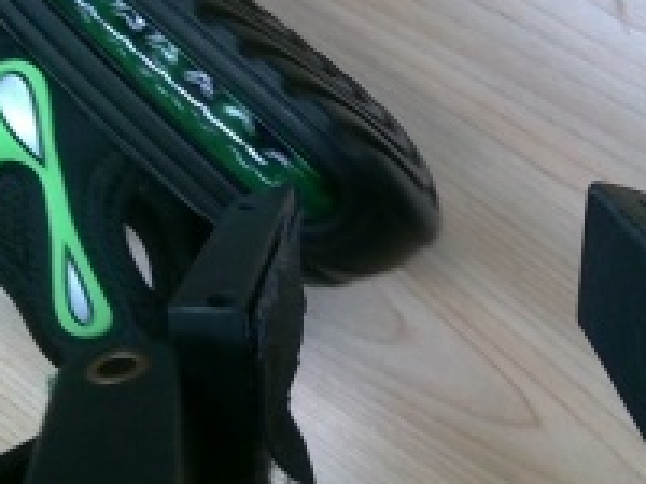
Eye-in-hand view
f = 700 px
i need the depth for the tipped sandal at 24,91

13.0 cm.

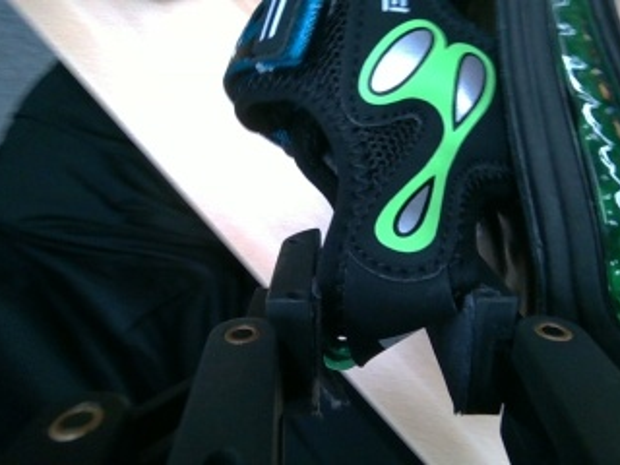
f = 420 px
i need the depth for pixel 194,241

31.0 cm.

